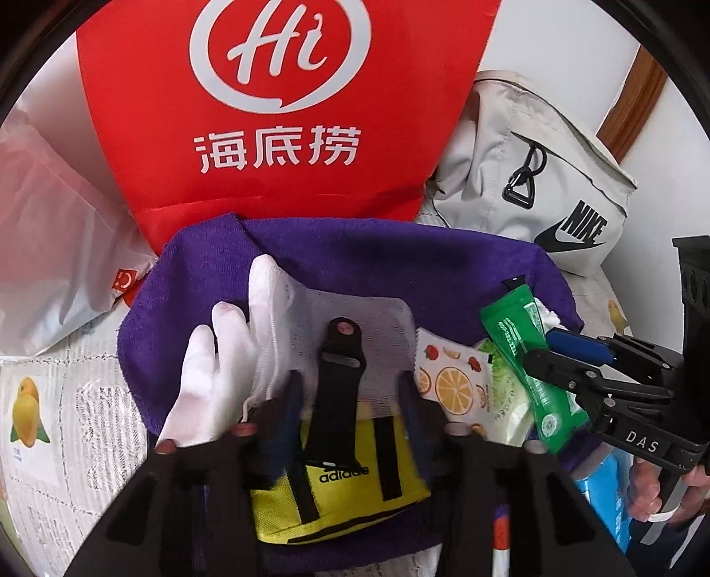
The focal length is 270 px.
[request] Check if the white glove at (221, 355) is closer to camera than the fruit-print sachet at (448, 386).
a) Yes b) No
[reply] a) Yes
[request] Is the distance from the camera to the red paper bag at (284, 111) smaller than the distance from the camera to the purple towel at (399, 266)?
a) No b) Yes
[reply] b) Yes
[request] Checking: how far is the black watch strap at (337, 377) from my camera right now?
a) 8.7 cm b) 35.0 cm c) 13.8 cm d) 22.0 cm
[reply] c) 13.8 cm
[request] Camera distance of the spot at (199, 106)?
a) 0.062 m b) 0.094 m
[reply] b) 0.094 m
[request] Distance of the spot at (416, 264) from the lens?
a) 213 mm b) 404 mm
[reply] a) 213 mm
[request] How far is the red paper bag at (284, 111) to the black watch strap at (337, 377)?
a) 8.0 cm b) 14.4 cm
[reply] b) 14.4 cm
